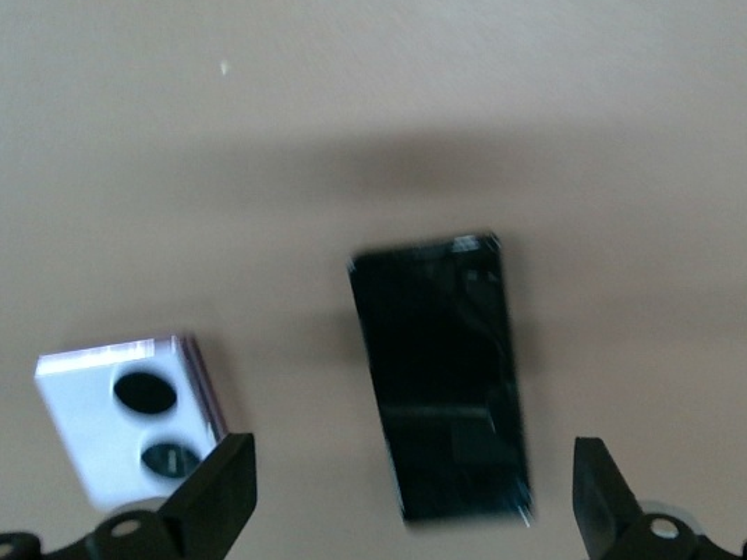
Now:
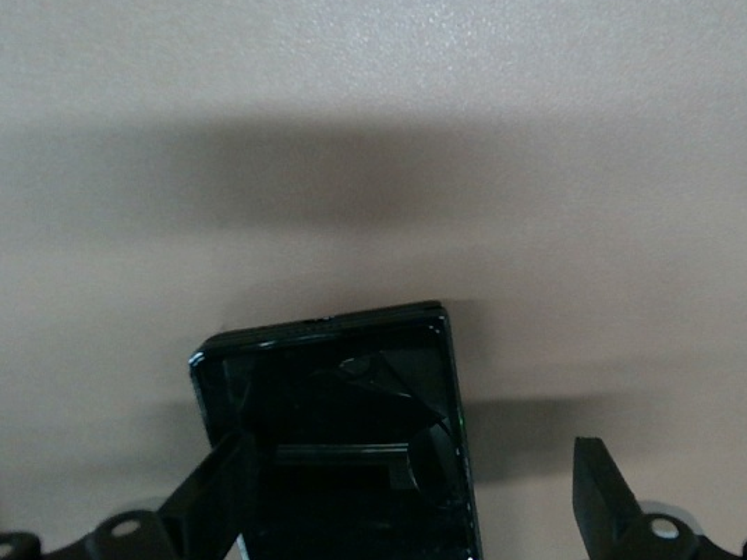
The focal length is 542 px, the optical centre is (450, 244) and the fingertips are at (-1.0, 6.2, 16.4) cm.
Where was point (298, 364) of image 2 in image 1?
[412, 274]
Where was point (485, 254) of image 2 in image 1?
[528, 206]
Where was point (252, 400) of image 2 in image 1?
[384, 304]
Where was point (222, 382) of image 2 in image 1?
[365, 283]
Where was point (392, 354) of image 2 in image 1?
[469, 282]
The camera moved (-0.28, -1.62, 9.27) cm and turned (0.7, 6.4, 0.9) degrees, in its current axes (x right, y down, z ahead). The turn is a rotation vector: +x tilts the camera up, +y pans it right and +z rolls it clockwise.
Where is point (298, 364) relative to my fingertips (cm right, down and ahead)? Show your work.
Match in image 1: (412, 274)
Lens distortion: small
With the camera's turn undone = (412, 274) rotated by (-0.7, -6.4, -0.9) degrees = (351, 282)
Shift in y = 282 − 364 = -82 px
Pixels from centre = 282 − 244 = 38 px
Depth = (focal length × move down − pixels from centre × move ahead) ÷ shift = (542 × (-1.62) − 38 × 9.27) ÷ (-82) = (-878.04 − 352.26) ÷ (-82) = -1230.3 ÷ (-82) = 15.0 cm
Right of the camera = (x − centre x) × depth ÷ focal length = (298 − 450) × 15.0 ÷ 542 = -4.2 cm
Down from the camera = (y − centre y) × depth ÷ focal length = (364 − 244) × 15.0 ÷ 542 = 3.3 cm
Offset = (right, down, depth) − fingertips = (-4.2, 3.3, 15.0) − (-1.0, 6.2, 16.4) = (-3.2, -2.9, -1.4) cm
Between the fingers? no
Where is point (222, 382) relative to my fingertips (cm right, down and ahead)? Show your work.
Match in image 1: (365, 283)
Lens distortion: small
With the camera's turn undone = (365, 283) rotated by (-0.7, -6.4, -0.9) degrees = (302, 293)
Shift in y = 293 − 382 = -89 px
Pixels from centre = 293 − 244 = 49 px
Depth = (focal length × move down − pixels from centre × move ahead) ÷ shift = (542 × (-1.62) − 49 × 9.27) ÷ (-89) = (-878.04 − 454.23) ÷ (-89) = -1332.27 ÷ (-89) = 15.0 cm
Right of the camera = (x − centre x) × depth ÷ focal length = (222 − 450) × 15.0 ÷ 542 = -6.3 cm
Down from the camera = (y − centre y) × depth ÷ focal length = (382 − 244) × 15.0 ÷ 542 = 3.8 cm
Offset = (right, down, depth) − fingertips = (-6.3, 3.8, 15.0) − (-1.0, 6.2, 16.4) = (-5.3, -2.4, -1.4) cm
Between the fingers? no
